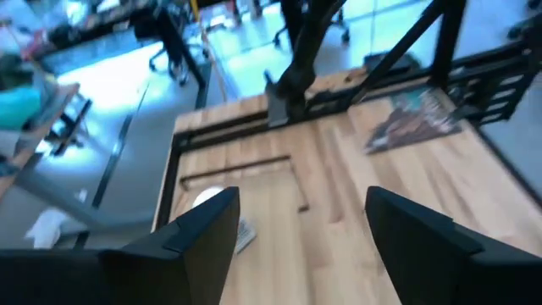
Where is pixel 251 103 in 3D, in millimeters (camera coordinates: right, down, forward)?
(-71, -165, 875)

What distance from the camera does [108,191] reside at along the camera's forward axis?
6.524 ft

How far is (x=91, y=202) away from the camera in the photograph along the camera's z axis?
1967 mm

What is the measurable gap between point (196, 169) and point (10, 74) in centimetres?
92.3

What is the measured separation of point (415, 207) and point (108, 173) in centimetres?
244.1

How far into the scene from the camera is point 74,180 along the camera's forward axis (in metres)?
2.183

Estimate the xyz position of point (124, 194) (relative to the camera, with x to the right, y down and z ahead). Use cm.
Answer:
(-105.8, 27.6, 193.1)

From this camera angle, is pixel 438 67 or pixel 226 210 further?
pixel 438 67

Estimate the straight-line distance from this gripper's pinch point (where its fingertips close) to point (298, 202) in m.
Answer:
0.512

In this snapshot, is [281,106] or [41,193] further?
[41,193]

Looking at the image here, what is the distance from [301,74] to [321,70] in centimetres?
175.4

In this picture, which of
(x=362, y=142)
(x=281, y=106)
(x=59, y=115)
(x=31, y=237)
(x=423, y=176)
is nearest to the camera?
(x=423, y=176)

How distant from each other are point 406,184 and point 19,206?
109.02 inches

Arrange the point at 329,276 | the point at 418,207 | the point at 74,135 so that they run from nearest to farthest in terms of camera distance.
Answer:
the point at 418,207, the point at 329,276, the point at 74,135

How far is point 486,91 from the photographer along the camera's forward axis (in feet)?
2.426

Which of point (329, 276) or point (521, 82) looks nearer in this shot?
point (329, 276)

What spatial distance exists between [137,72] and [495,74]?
3.389 meters

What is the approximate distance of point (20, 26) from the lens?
2.052 meters

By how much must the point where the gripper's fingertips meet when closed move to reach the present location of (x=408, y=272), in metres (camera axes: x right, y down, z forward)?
(0.029, 0.014, -0.032)

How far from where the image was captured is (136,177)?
201.4 centimetres

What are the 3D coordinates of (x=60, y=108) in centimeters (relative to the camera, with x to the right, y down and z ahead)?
(-89.7, -19.7, 114.2)

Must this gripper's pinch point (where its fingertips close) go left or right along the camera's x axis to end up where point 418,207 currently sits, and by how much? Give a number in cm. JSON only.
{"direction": "right", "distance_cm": 3.6}

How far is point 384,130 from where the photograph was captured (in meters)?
0.673

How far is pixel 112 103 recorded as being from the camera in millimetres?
2876

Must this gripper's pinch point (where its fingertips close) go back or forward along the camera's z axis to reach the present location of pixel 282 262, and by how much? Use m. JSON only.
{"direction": "forward", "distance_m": 0.427}

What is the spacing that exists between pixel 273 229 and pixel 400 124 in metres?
0.399

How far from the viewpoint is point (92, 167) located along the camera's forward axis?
2.239 metres
